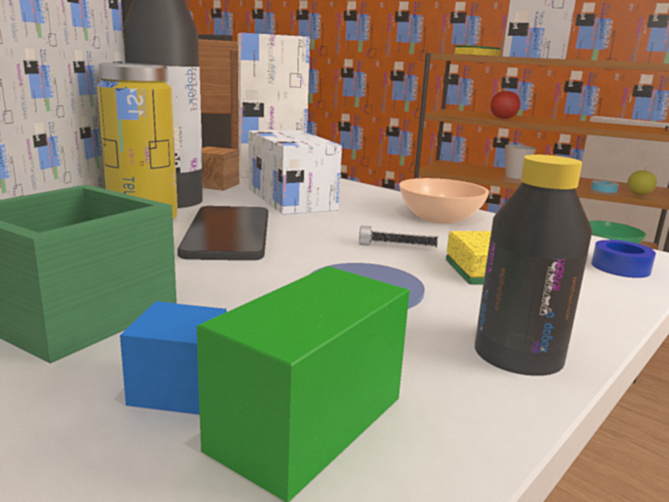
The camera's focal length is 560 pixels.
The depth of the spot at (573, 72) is 263.6 cm.
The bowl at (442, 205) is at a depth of 58.3 cm.
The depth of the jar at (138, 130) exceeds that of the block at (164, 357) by 24.8 cm.
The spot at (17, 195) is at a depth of 46.5 cm.
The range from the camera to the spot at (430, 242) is 51.7 cm.
